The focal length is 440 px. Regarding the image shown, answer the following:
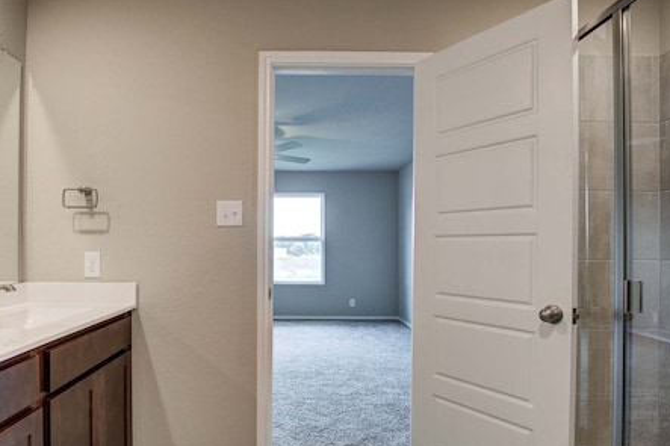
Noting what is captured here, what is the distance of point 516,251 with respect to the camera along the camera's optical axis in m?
1.82

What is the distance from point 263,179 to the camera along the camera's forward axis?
2.15 meters

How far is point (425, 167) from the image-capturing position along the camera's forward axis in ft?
7.00

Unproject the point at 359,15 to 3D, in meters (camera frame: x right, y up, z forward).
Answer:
(0.10, 1.02, 2.25)

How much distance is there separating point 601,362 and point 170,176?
221 centimetres

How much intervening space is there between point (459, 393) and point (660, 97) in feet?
5.02

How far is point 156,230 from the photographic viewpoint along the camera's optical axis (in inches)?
82.4

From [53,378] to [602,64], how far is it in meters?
2.53

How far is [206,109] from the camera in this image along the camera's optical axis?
84.5 inches

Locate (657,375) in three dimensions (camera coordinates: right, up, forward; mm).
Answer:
(1355, -658, 2050)

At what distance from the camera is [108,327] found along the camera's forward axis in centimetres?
174

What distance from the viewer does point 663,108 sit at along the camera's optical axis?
2.10 m

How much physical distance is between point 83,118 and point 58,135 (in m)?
0.15

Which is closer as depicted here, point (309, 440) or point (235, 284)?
point (235, 284)

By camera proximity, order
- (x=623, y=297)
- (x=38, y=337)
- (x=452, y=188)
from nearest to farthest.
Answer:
(x=38, y=337), (x=623, y=297), (x=452, y=188)

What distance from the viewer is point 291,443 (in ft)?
8.29

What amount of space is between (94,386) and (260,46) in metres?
1.73

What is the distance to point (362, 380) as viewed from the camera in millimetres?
3954

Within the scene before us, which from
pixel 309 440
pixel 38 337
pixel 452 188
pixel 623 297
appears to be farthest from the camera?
pixel 309 440

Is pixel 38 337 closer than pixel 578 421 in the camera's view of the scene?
Yes

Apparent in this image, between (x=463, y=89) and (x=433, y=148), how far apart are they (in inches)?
10.7

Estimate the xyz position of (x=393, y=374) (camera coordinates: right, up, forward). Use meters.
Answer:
(0.53, -1.43, 4.21)

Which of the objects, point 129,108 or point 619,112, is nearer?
point 619,112
